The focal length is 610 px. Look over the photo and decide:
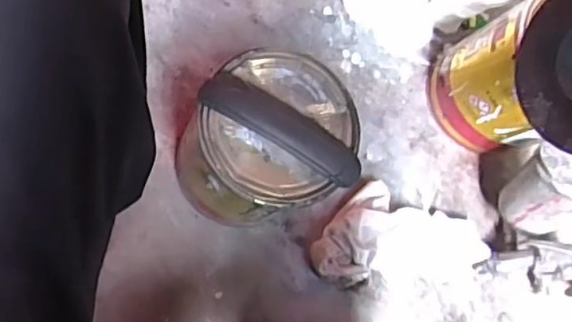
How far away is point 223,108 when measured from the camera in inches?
23.98

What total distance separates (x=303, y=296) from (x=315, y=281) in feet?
0.08

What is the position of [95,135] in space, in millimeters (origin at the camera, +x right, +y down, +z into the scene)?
(-101, -13, 311)

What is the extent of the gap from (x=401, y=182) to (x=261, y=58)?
0.34 metres

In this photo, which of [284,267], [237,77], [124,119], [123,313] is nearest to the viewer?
[124,119]

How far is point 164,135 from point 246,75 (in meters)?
0.21

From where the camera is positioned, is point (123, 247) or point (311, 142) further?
point (123, 247)

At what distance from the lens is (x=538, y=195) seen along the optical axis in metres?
0.82

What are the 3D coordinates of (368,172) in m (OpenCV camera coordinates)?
(0.108, 0.014, 0.883)

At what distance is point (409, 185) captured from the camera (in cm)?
90.0

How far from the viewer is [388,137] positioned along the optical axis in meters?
0.90

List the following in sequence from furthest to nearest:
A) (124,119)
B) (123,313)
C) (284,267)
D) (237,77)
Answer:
1. (284,267)
2. (123,313)
3. (237,77)
4. (124,119)

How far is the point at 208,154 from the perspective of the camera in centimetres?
59.9

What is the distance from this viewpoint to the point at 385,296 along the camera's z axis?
0.85 metres

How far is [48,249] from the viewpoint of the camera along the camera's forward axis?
0.996 feet

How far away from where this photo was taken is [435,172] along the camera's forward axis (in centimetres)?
91.7

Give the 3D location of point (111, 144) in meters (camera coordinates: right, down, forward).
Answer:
(-0.098, -0.009, 0.330)

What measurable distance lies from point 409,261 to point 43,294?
0.62m

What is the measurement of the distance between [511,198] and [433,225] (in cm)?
10.1

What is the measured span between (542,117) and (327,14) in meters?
0.66

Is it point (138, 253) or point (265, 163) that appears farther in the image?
point (138, 253)

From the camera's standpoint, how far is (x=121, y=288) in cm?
73.5

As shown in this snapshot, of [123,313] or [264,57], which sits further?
[123,313]
